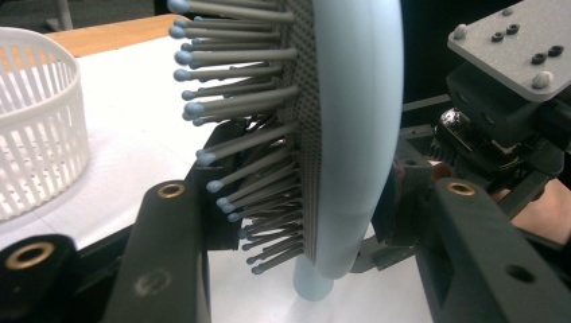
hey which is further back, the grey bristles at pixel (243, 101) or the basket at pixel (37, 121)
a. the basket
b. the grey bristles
a

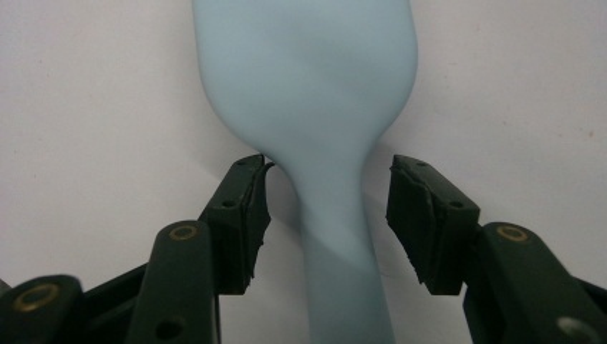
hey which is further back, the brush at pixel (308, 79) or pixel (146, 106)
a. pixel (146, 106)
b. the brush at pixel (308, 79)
a

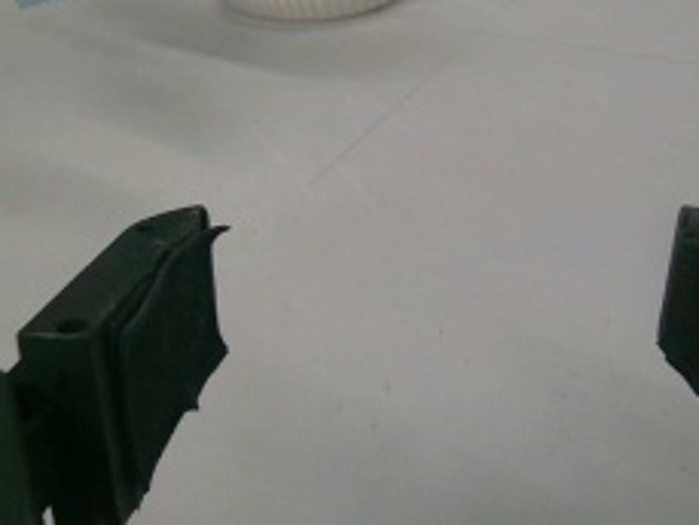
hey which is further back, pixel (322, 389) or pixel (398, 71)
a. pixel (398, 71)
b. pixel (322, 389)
a

